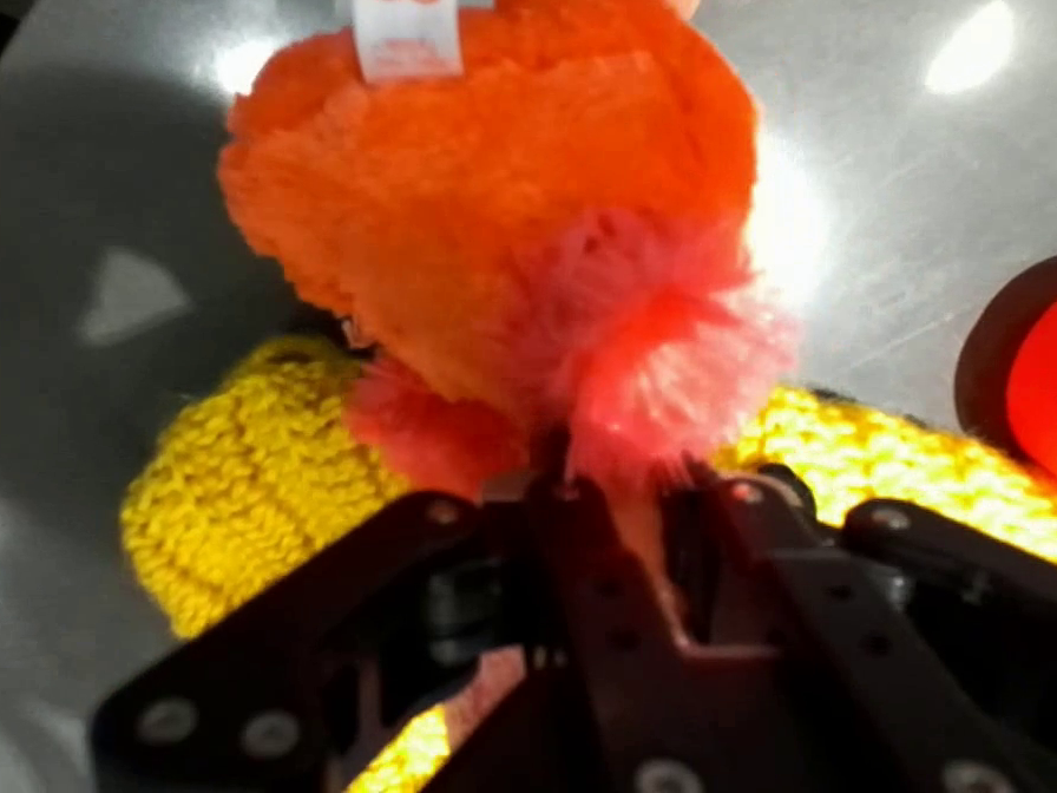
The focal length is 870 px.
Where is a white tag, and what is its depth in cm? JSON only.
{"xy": [388, 51], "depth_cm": 12.7}
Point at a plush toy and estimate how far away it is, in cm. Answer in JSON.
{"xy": [498, 210], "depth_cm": 12.8}
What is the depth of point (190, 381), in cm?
24.3
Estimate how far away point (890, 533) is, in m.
0.117
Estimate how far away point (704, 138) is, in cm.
13.3
